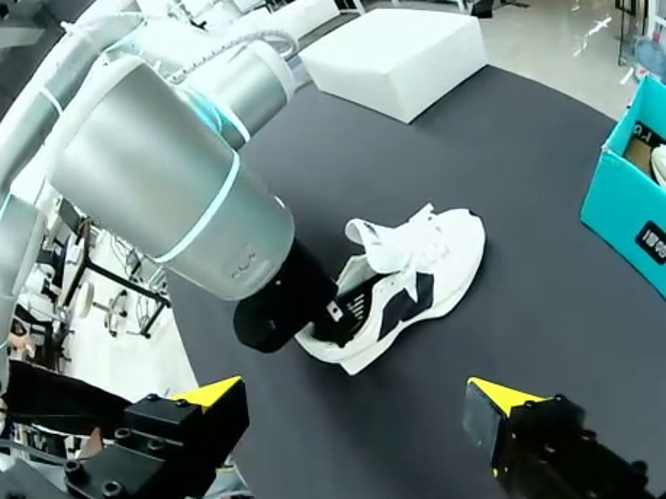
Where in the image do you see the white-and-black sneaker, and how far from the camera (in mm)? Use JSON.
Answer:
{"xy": [417, 266], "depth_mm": 353}

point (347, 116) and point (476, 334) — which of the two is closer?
point (476, 334)

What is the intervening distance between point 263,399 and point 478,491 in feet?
1.168

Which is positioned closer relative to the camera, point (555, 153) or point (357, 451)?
point (357, 451)

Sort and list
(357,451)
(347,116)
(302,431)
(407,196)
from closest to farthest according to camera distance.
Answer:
(357,451)
(302,431)
(407,196)
(347,116)

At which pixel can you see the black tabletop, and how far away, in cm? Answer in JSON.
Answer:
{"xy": [525, 147], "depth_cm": 45.0}

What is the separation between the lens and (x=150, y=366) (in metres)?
1.804

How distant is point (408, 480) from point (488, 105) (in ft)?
2.270

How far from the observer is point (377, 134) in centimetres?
62.2

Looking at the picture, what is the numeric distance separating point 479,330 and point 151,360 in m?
2.217

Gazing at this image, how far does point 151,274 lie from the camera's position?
1852 millimetres

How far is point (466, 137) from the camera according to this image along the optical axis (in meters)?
0.517

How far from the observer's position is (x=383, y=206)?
20.55 inches

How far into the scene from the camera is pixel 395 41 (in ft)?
1.766

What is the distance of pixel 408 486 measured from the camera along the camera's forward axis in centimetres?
29.7

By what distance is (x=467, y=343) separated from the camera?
359 mm

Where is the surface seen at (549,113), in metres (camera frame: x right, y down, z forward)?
(0.427, -0.288, 0.459)

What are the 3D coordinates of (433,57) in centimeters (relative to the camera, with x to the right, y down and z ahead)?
(19.3, -39.8, 50.9)

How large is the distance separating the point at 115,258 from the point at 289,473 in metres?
3.438
